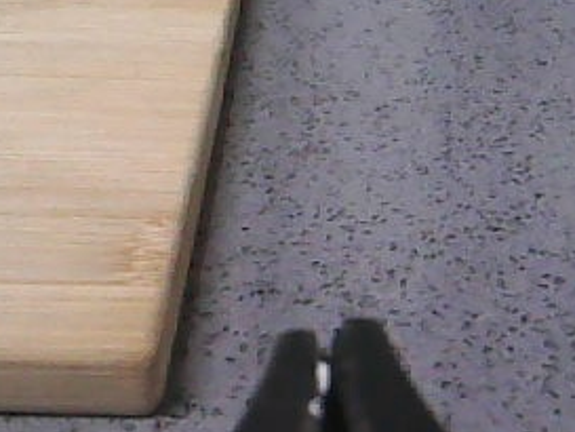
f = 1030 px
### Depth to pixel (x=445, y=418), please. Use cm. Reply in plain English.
Pixel (x=445, y=418) sits 20.6 centimetres from the camera.

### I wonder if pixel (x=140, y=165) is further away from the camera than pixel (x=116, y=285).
yes

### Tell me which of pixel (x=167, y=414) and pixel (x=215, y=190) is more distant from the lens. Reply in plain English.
When pixel (x=167, y=414) and pixel (x=215, y=190) are compared by camera distance, the farther is pixel (x=215, y=190).

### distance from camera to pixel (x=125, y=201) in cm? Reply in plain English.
From the lens, pixel (x=125, y=201) is about 23.5 centimetres away.

